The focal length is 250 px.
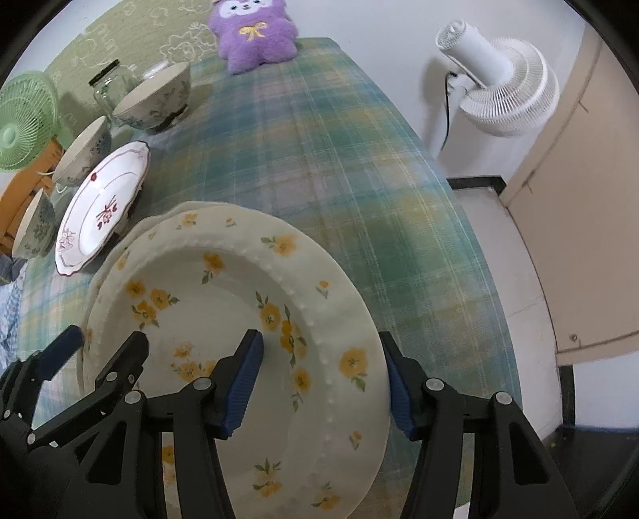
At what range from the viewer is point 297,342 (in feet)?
0.362

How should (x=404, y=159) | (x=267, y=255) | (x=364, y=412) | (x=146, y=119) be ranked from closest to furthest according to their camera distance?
(x=364, y=412), (x=267, y=255), (x=404, y=159), (x=146, y=119)

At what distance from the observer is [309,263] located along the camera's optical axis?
0.111 m

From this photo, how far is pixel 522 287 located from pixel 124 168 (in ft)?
4.365

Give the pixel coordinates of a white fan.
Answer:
[503,84]

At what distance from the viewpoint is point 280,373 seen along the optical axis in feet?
0.374

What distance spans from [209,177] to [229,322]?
5.82 inches

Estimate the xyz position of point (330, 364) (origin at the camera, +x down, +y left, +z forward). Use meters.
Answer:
(0.036, -0.005, 0.094)

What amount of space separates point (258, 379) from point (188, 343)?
0.051m

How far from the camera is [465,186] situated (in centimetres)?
100.0

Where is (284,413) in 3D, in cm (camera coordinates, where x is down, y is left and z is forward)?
(6.8, 1.6, 10.7)

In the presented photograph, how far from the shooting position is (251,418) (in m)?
0.110

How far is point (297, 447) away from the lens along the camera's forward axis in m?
0.092

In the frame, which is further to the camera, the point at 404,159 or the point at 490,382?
the point at 404,159

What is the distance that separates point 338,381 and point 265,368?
0.145 ft

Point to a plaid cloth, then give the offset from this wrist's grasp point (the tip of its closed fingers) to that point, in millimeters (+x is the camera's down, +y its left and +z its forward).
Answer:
(340,160), offset (-133, -18, 64)

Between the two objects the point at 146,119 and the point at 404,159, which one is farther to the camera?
the point at 146,119

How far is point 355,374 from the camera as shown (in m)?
0.091

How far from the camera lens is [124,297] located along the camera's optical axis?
126 mm
